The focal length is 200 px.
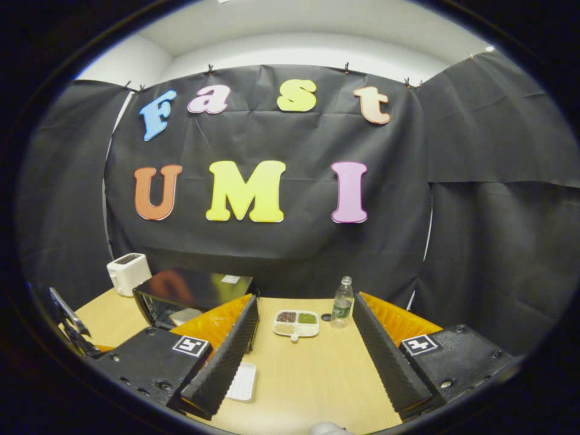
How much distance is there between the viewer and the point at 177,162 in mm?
784

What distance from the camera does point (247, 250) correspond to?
819 mm

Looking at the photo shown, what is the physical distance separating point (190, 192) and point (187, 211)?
0.100m

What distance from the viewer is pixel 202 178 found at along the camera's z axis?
0.801 metres

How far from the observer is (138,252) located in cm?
78.7

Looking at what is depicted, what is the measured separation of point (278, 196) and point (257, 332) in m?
0.601

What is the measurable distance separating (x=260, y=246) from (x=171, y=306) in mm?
474

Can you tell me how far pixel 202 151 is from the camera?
0.794 m

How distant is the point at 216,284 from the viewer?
52.1cm

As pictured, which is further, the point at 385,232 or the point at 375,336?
the point at 385,232

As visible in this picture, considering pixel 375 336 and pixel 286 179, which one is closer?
pixel 375 336

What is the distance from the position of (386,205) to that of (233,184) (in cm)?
68.9

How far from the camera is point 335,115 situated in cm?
77.4

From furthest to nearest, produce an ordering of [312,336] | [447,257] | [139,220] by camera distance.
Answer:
[139,220] > [447,257] > [312,336]

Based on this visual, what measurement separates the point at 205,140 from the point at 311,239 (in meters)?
0.716

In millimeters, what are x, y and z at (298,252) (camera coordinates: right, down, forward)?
(37, 168, 815)

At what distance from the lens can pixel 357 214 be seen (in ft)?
2.597

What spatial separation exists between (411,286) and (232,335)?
3.410ft

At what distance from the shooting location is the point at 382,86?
75.4 centimetres

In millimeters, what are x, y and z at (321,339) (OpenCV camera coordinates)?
(92, 436, 493)

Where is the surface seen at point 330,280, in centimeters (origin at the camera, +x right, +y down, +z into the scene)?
(17.9, 32.3, 81.8)

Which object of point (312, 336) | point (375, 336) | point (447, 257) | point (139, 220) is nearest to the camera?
point (375, 336)

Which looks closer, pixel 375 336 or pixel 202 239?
pixel 375 336
